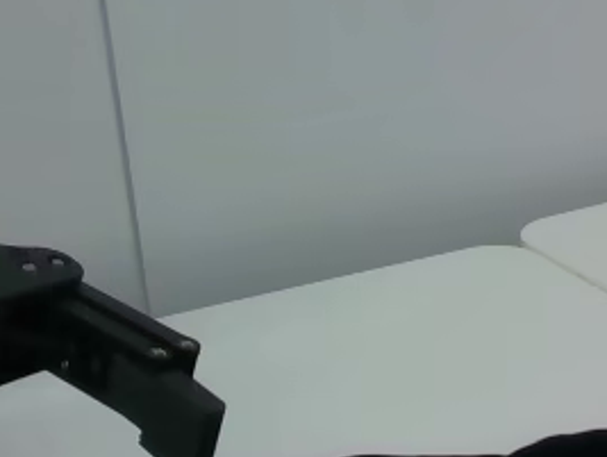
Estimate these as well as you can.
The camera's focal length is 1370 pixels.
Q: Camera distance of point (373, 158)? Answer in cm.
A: 84.6
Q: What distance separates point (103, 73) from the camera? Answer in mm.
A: 776
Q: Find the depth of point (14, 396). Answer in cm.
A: 69.0
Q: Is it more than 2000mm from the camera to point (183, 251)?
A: No.
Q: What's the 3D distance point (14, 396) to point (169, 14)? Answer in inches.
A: 9.2
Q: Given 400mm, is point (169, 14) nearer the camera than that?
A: No.
